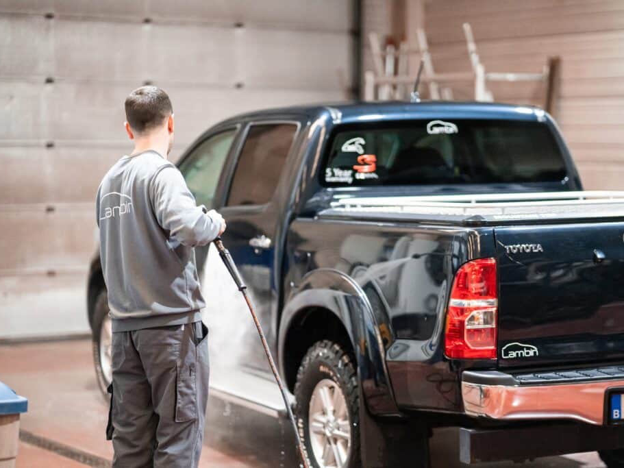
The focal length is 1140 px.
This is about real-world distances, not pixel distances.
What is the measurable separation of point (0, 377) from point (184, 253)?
488 centimetres

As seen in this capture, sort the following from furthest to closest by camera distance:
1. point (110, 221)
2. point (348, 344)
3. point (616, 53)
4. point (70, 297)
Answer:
point (70, 297) > point (616, 53) > point (348, 344) > point (110, 221)

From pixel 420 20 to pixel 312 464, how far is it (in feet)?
23.0

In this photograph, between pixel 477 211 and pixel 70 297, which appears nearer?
pixel 477 211

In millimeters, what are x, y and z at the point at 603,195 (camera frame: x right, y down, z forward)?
(1509, -199, 5912)

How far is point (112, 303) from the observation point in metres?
4.27

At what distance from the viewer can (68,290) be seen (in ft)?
35.0

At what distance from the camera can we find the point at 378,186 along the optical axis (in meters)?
6.05

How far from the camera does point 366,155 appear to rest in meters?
6.03

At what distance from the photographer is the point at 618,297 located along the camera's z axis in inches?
179

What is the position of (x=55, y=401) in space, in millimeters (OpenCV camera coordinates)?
(-1745, 1140, 7782)

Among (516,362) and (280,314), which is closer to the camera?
(516,362)

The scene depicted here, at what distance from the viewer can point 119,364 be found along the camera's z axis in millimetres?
4261

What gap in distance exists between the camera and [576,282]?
4483mm

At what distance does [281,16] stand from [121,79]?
5.90ft

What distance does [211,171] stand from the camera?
22.5ft

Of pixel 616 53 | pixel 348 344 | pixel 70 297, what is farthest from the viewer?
pixel 70 297

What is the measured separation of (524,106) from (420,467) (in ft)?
8.15

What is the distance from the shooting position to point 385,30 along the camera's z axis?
39.0 ft

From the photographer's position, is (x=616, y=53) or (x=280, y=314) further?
(x=616, y=53)

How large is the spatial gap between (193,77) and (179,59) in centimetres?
21

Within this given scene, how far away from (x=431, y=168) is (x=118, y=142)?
5.29 metres

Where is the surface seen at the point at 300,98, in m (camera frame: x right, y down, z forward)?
(-0.12, -1.38, 11.66)
